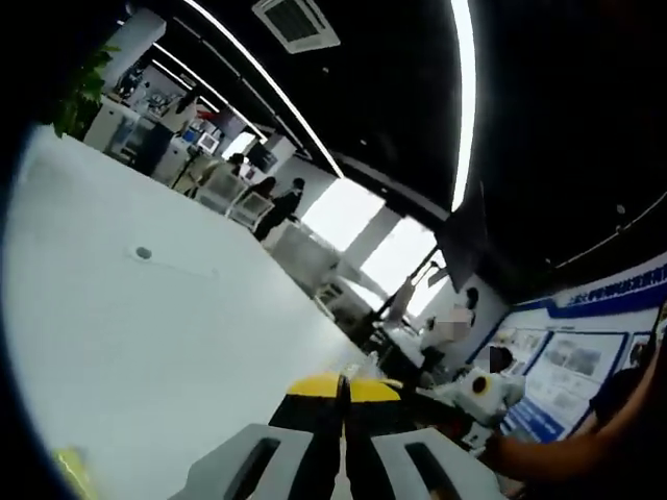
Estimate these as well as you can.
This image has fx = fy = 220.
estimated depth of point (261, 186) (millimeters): 2731
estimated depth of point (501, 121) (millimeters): 1280
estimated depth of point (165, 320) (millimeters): 251
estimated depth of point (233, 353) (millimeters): 326
